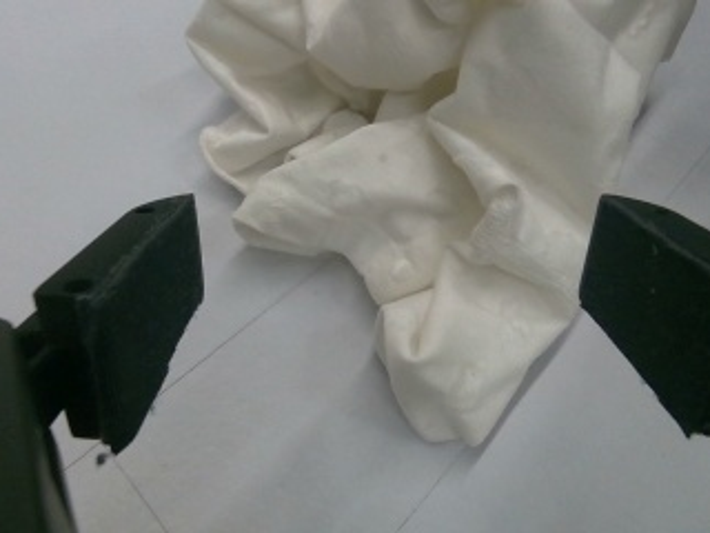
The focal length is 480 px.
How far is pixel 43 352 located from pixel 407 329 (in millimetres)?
130

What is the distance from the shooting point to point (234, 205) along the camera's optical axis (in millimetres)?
221

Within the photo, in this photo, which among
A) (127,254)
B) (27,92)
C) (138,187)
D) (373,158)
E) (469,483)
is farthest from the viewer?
(27,92)

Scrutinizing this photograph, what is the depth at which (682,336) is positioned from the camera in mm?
75

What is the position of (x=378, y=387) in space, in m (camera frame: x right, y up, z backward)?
(0.009, -0.046, -0.184)

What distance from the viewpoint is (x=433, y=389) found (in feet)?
0.558

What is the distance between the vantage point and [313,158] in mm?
186

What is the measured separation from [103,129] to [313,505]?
199mm

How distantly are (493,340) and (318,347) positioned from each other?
67 mm

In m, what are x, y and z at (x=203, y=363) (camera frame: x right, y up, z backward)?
(-0.057, -0.036, -0.182)

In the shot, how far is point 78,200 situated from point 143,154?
0.037 metres

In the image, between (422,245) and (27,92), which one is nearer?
(422,245)

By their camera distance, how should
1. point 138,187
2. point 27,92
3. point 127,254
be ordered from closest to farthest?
point 127,254, point 138,187, point 27,92

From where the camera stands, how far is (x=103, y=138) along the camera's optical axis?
0.233 metres

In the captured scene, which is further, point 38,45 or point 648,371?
point 38,45

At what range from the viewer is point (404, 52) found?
0.185 metres

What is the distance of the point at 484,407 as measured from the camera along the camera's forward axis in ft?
0.566

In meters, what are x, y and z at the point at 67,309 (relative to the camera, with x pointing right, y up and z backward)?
(-0.039, -0.006, -0.065)

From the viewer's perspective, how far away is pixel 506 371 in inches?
6.95

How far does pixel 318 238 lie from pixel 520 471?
0.116 metres

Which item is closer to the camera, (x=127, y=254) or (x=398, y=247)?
(x=127, y=254)

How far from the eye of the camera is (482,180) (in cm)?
18.1
